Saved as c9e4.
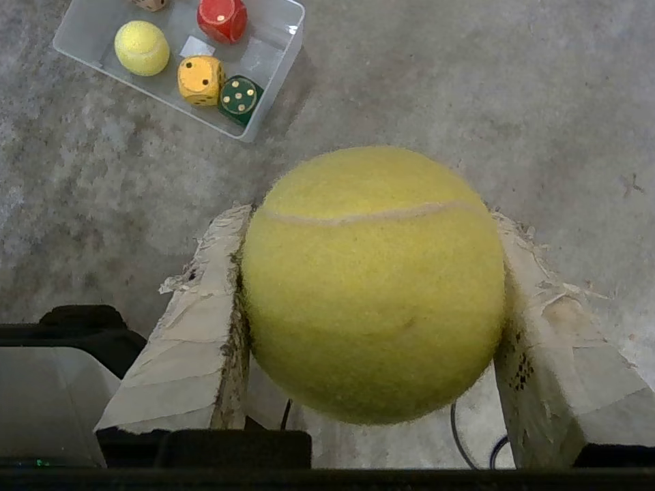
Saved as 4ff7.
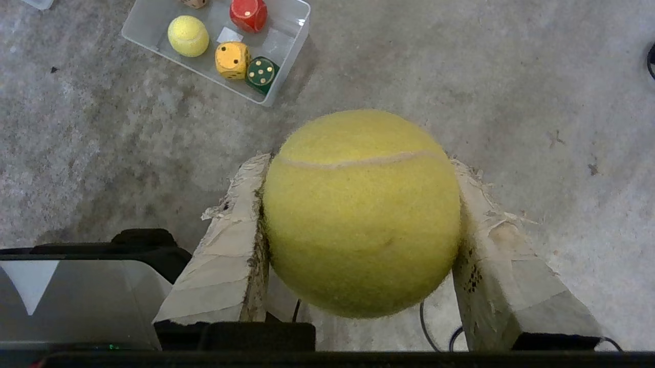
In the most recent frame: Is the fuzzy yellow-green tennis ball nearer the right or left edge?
Left
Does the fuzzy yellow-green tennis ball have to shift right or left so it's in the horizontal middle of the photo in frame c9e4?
Right
